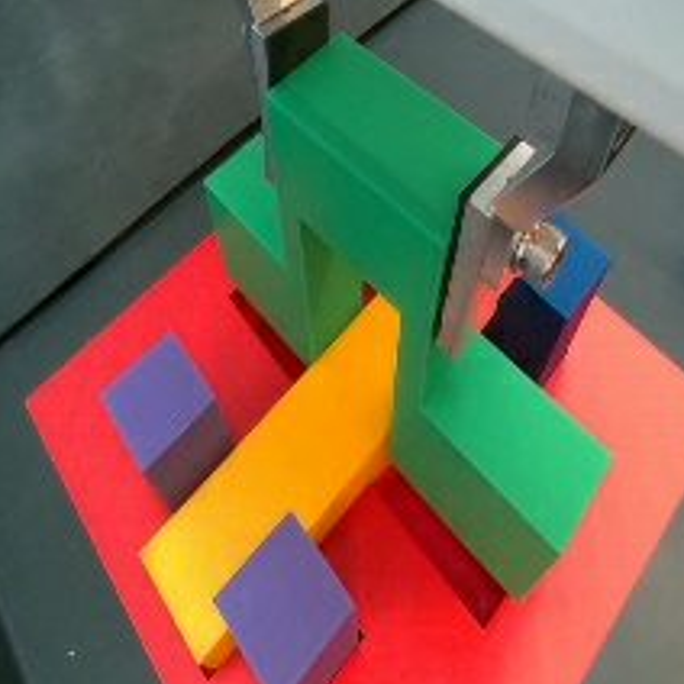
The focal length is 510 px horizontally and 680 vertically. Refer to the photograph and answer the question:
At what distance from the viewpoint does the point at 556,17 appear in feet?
0.210

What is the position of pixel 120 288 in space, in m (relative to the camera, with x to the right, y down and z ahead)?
(-0.147, -0.027, 0.333)

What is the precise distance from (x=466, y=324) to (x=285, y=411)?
0.304ft

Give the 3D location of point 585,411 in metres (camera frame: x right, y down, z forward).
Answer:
(0.109, 0.023, 0.225)

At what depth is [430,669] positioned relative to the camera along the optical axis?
7.36 inches

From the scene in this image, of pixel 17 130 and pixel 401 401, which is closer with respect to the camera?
pixel 401 401

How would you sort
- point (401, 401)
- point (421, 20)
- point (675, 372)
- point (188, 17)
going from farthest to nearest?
point (421, 20) > point (188, 17) > point (675, 372) > point (401, 401)

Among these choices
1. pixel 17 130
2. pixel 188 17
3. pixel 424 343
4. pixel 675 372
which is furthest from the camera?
pixel 188 17

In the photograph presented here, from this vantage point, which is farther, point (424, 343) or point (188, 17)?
point (188, 17)

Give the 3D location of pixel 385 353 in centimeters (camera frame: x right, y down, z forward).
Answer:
(1.8, 0.3, 20.9)

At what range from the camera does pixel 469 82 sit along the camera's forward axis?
40.1 cm

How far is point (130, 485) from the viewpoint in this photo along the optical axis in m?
0.219

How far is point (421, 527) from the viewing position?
0.771ft

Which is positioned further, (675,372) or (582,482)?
(675,372)

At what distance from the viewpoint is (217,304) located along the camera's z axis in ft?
0.842

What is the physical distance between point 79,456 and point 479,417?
17.5 centimetres

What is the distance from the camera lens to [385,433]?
0.644 ft

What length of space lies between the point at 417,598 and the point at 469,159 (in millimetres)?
129

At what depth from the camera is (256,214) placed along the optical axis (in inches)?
8.01

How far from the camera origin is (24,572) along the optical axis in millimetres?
260

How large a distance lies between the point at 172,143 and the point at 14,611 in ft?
0.771

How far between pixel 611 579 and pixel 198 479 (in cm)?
16.3
